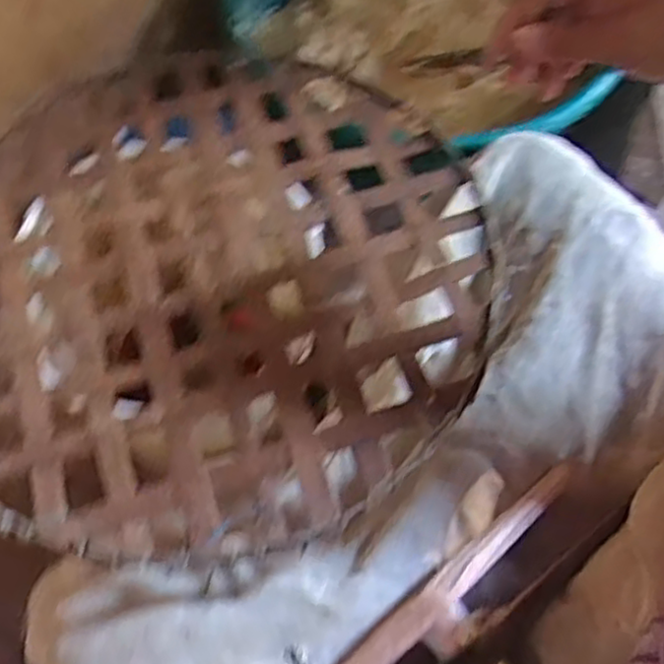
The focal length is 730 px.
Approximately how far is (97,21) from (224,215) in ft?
1.145

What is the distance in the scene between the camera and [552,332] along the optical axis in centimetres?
55.5

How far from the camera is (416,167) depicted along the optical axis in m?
0.593

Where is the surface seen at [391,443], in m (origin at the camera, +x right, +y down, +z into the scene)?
(0.040, 0.075, 0.476)

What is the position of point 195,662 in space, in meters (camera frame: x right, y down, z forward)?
(-0.085, 0.205, 0.430)

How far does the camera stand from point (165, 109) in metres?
0.621

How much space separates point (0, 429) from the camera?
48.5 centimetres

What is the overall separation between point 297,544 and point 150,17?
2.027 ft

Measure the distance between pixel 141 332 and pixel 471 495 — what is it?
261 millimetres

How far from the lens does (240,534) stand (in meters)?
0.454

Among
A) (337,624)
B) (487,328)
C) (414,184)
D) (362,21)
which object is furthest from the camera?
(362,21)

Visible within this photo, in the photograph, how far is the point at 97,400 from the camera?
49.8 centimetres

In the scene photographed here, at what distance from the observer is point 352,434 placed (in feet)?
1.581

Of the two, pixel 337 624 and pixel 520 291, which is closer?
pixel 337 624

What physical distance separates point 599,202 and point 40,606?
539 mm

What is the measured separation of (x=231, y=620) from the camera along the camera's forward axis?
17.66 inches

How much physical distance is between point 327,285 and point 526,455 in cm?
19.0

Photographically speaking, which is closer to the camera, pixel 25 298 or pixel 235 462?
pixel 235 462

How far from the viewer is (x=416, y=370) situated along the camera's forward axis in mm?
506

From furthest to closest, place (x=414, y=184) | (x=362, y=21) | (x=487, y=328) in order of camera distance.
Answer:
(x=362, y=21) > (x=414, y=184) > (x=487, y=328)

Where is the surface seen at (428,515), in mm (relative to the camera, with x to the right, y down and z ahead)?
(68, 130, 498)

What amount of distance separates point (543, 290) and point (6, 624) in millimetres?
567

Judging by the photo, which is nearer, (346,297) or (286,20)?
(346,297)
